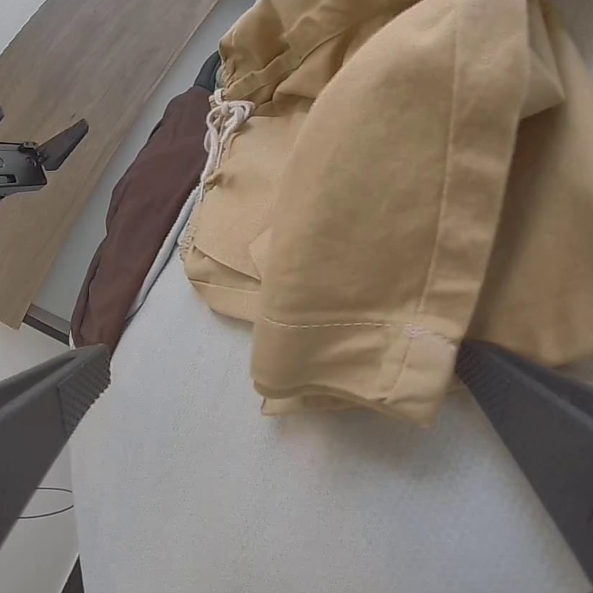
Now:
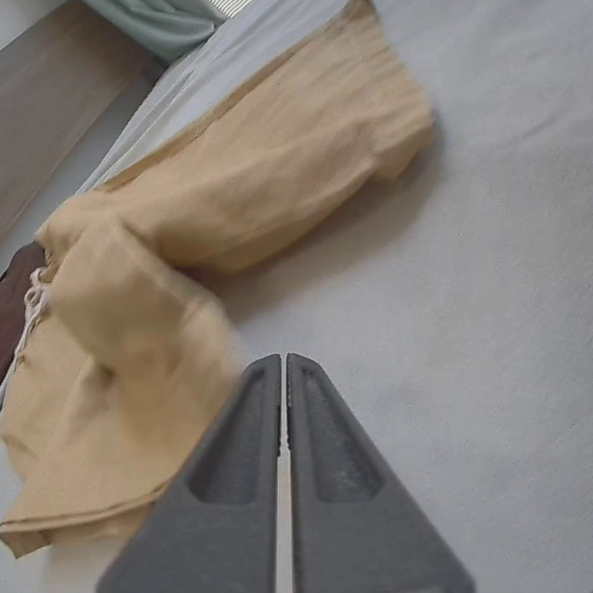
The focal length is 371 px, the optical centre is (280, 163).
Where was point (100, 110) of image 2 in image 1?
out of view
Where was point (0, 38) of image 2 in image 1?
out of view
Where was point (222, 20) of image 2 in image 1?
out of view
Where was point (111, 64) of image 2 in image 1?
out of view
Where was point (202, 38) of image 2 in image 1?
out of view
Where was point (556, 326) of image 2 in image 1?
out of view
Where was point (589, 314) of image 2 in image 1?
out of view
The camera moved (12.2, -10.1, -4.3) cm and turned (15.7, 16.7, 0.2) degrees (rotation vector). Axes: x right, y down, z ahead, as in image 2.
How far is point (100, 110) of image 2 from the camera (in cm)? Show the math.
In image 1: out of view, so can't triangulate
Depth by eye ≈ 116.4 cm
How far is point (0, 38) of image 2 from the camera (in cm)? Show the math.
In image 1: out of view, so can't triangulate
Depth by eye ≈ 101.7 cm
